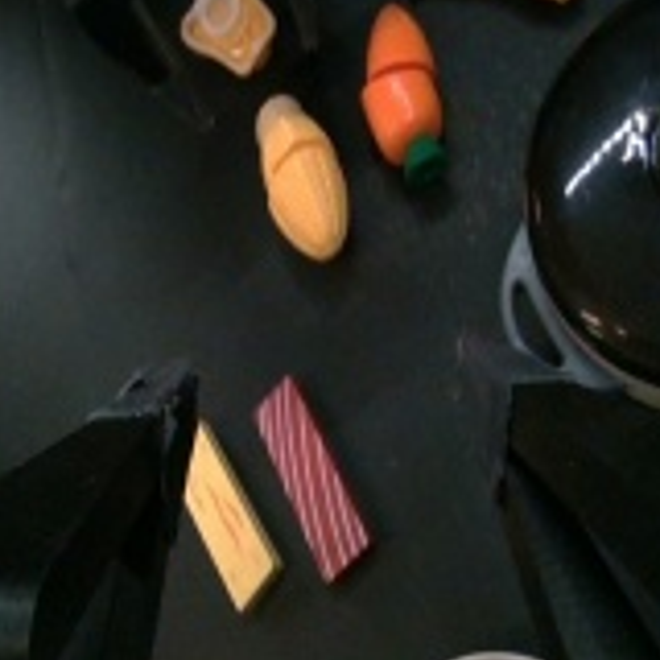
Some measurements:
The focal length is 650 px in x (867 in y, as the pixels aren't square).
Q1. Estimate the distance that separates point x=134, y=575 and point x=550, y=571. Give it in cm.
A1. 7.3 cm

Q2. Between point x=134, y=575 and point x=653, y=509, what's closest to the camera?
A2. point x=653, y=509

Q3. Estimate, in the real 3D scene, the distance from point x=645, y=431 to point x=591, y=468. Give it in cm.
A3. 1.1 cm

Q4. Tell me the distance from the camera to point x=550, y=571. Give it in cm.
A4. 11.6 cm

